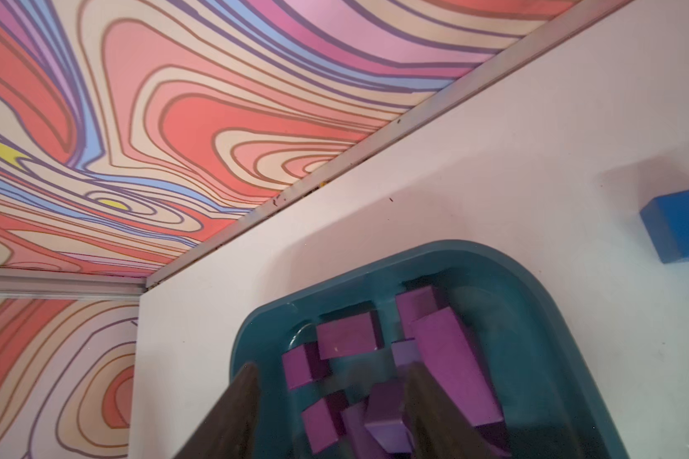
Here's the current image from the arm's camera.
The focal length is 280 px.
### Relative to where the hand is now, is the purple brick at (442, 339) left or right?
That's right.

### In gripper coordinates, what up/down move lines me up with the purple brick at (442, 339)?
Move the gripper 52 millimetres down.

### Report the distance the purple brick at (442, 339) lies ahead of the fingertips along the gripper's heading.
62 millimetres or so.

